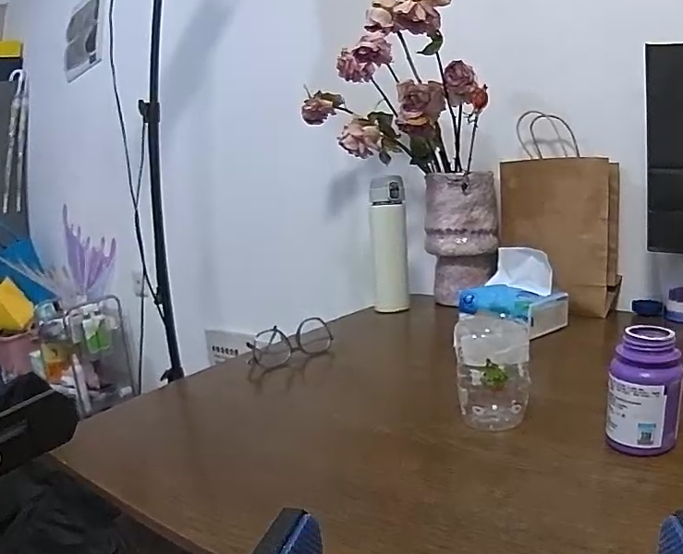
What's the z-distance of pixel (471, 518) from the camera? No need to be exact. 35 cm
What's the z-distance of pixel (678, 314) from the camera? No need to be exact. 78 cm
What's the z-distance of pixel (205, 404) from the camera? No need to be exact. 62 cm
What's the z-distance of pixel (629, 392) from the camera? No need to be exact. 39 cm
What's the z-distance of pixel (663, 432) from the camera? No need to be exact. 38 cm
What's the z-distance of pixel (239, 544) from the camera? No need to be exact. 35 cm
